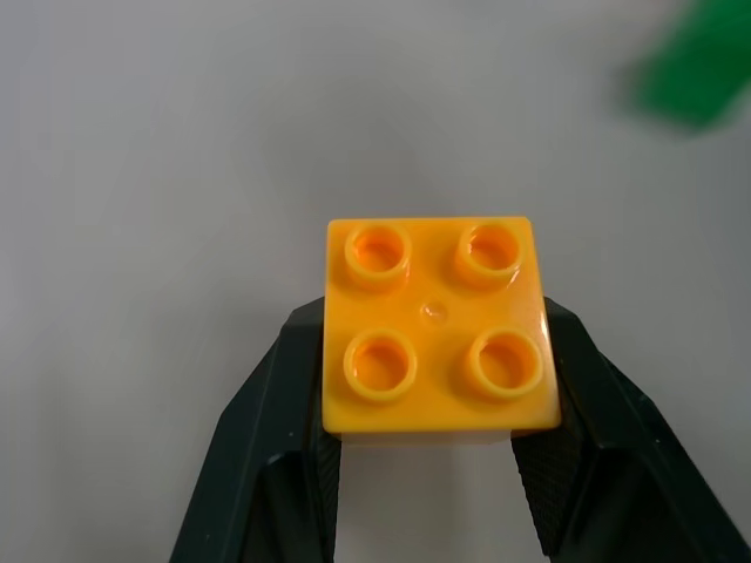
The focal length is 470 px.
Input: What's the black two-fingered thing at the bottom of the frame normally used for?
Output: Gripping and picking up objects
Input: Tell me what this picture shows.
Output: A black two-finger gripper is holding a yellow-orange toy brick above a plain grey surface, with a blurry green object at the top right.
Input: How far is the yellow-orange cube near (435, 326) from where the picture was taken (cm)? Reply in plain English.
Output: Approximately 7.1 cm.
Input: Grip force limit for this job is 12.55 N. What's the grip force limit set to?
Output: 12.55 N
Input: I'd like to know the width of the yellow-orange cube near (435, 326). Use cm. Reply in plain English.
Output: I'd estimate 3.4 cm.
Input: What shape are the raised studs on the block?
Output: They're short round cylinders with hollow centres.
